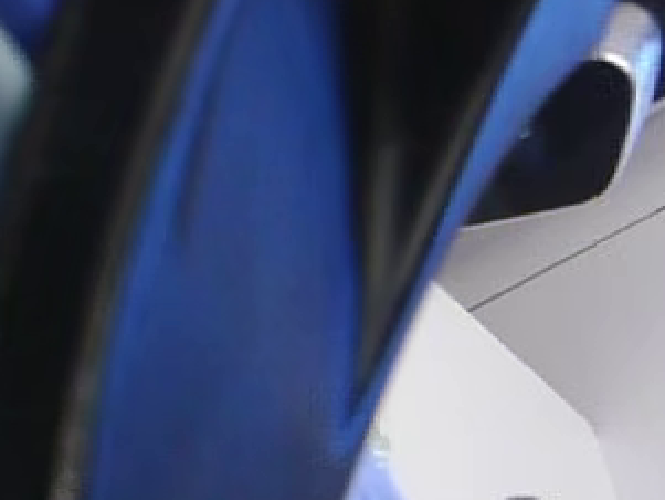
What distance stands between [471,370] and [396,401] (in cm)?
18.9

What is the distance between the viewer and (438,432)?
0.85 meters

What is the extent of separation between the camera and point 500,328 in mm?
1434

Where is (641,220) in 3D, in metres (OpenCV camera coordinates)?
(0.387, -0.037, 1.371)

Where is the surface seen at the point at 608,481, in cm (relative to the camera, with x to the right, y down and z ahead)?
(30.0, 25.1, 117.2)

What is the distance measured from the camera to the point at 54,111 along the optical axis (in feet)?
0.22

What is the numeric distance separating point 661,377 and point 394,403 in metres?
0.54

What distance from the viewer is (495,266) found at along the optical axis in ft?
4.94

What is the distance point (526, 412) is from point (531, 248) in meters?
0.46

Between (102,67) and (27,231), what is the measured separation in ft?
0.04

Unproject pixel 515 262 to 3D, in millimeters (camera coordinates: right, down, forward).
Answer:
(250, 17, 1483)

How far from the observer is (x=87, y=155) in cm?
6.7

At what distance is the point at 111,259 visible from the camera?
6.7cm

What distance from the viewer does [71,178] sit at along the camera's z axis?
0.220 ft

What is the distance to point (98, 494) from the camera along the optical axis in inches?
2.56

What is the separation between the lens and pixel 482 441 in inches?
36.28
